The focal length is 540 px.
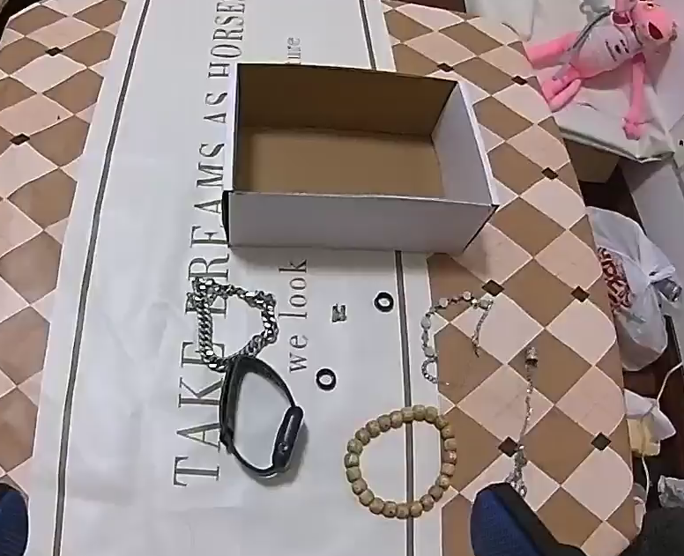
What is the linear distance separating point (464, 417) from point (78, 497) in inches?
10.38

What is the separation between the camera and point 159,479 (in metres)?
0.305

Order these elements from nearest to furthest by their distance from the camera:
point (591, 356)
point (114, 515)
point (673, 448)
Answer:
point (114, 515) → point (591, 356) → point (673, 448)

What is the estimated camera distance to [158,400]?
326mm

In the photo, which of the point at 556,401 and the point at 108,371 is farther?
the point at 556,401

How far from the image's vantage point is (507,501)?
0.327 ft

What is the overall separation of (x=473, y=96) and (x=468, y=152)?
143mm

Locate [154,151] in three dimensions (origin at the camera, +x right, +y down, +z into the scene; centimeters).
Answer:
(-14.7, -10.4, 40.8)

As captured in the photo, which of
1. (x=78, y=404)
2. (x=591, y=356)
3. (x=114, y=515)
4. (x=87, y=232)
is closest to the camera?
(x=114, y=515)

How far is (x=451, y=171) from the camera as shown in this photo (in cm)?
42.1

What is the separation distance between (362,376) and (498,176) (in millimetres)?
224

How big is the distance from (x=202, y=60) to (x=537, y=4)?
878 mm

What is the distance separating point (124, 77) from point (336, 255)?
25.6 centimetres

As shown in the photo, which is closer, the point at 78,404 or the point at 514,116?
the point at 78,404

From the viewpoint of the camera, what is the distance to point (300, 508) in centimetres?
31.5

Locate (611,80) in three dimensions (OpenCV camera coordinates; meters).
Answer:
(0.546, -0.394, 0.930)

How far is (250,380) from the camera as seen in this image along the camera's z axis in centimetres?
34.4

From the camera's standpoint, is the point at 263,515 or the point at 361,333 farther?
the point at 361,333

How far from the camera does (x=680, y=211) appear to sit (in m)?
0.863

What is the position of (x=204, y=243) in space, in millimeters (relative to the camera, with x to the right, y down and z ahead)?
(-99, -25, 380)

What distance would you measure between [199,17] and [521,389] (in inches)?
17.79

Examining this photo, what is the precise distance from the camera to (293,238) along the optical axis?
0.376 meters

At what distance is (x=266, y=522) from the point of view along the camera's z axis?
30.7 cm
